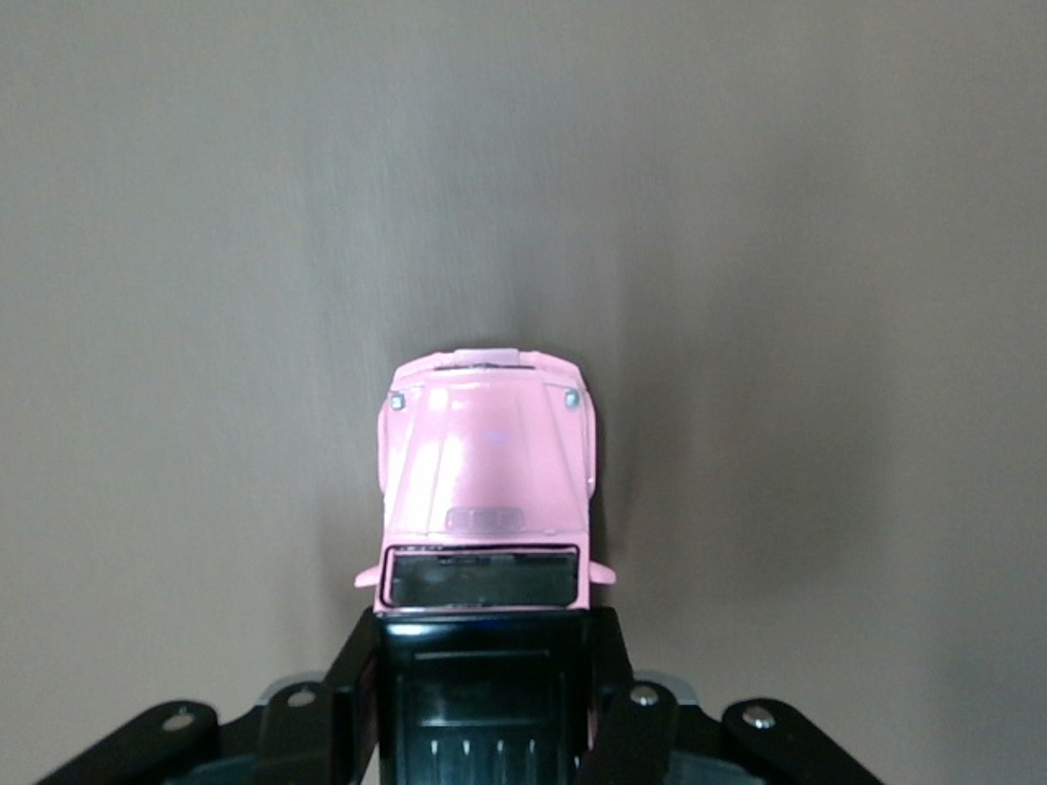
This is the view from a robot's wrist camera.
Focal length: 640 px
Q1. What's the grasp width for the pink jeep toy at x=485, y=429 (inches)? Answer in a sentence.
A1. The estimated width of the pink jeep toy at x=485, y=429 is 1.9 inches.

Q2. In this picture, how far from the camera is the pink jeep toy at x=485, y=429 (inches)? Answer in a sentence.
A2. From the viewpoint of this photo, the pink jeep toy at x=485, y=429 is 5.4 inches away.

